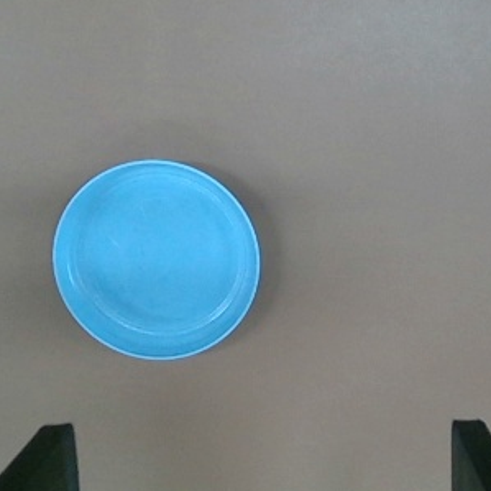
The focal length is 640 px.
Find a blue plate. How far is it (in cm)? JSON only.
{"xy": [155, 240], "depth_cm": 62.5}
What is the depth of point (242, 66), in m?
0.601
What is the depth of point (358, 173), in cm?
61.8
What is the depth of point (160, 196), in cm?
61.7
